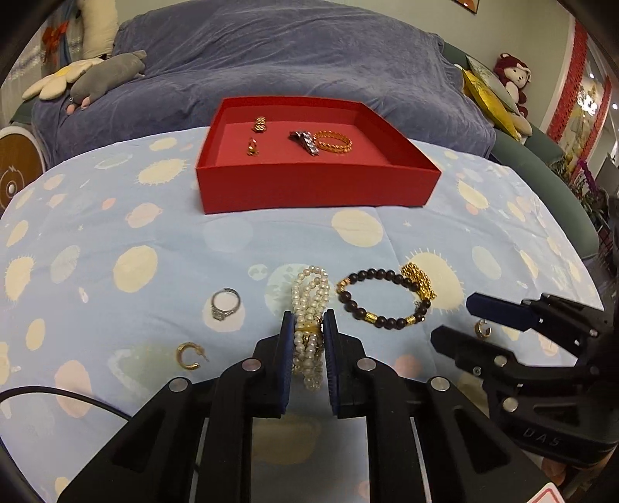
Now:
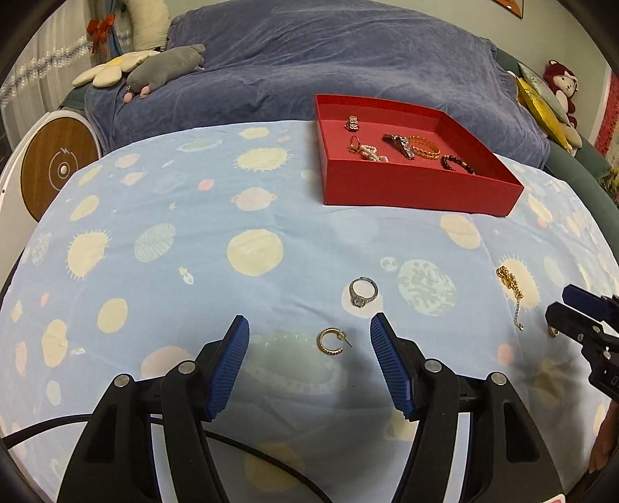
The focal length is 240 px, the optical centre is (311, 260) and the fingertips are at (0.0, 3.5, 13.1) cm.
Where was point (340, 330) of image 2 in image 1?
[198, 345]
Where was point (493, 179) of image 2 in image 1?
[402, 167]
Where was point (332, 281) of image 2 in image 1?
[196, 294]
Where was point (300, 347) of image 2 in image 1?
[161, 360]
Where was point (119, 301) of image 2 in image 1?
[39, 321]
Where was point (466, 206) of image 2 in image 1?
[370, 199]
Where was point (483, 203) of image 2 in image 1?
[392, 194]
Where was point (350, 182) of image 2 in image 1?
[226, 187]
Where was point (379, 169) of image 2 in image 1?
[258, 171]
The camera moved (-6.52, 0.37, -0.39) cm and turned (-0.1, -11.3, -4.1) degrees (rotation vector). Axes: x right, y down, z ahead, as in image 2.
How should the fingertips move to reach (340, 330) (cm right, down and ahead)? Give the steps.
Match in image 1: (198, 345)
Lens distortion: too large to triangulate
Depth: about 14.6 cm
Right of the camera: about 1.9 cm
Down from the camera: about 4.4 cm
From the fingertips = (right, down, depth) - fingertips = (1.9, 4.4, 14.6) - (0.0, 3.5, 13.1) = (1.9, 0.9, 1.5) cm
Would closing now pinch that exact spot? maybe
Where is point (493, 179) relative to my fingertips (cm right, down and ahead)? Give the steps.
Match in image 1: (402, 167)
Lens distortion: too large to triangulate
Depth: about 18.4 cm
Right of the camera: about 18.7 cm
Down from the camera: about -8.3 cm
From the fingertips = (right, down, depth) - fingertips = (18.7, -8.3, 18.4) - (0.0, 3.5, 13.1) = (18.7, -11.8, 5.3) cm
Would closing now pinch that exact spot? no
